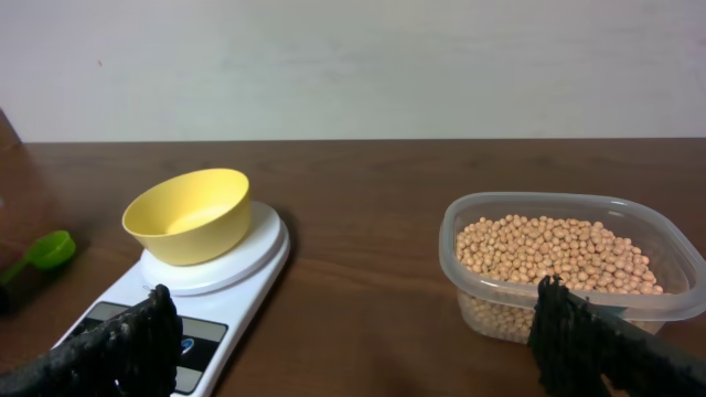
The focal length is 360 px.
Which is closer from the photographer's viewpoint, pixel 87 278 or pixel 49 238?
pixel 87 278

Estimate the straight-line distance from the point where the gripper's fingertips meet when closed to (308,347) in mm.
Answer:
210

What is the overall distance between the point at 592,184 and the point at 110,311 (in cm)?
51.9

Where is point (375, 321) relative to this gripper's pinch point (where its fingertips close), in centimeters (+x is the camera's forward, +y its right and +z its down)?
(20.2, 2.2, 6.9)

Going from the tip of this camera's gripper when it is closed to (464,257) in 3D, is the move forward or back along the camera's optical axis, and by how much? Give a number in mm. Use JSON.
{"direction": "forward", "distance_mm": 171}

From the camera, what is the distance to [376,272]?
1.131 feet

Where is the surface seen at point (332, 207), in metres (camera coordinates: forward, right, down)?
(0.454, -0.022, 0.014)

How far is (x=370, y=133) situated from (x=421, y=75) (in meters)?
0.130

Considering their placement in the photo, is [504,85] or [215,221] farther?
[504,85]

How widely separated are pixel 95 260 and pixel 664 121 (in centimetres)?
76.4

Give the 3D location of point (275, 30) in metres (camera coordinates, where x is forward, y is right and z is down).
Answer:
(0.563, -0.118, -0.263)

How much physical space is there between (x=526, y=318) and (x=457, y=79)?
1.285ft

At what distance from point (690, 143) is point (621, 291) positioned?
14.89 inches

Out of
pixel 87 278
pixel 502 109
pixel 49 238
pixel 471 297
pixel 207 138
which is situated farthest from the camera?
pixel 207 138

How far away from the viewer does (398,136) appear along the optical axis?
603 mm

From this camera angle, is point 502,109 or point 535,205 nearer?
point 535,205

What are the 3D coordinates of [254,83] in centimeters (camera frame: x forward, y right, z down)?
(62.1, -16.6, -19.7)

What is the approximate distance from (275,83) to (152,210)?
1.096 ft

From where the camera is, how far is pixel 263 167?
23.14 inches

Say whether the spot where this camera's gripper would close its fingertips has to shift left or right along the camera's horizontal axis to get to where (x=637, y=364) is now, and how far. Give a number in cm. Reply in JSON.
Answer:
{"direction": "right", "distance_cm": 5.1}

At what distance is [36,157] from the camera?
0.804 metres

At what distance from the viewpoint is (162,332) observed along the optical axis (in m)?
0.090

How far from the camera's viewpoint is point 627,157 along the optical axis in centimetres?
46.0

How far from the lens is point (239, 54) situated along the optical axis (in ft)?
1.969

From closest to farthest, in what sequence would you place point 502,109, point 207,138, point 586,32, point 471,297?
point 471,297 → point 586,32 → point 502,109 → point 207,138

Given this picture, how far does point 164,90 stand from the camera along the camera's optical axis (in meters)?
0.677

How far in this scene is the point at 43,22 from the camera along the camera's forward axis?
66.7 cm
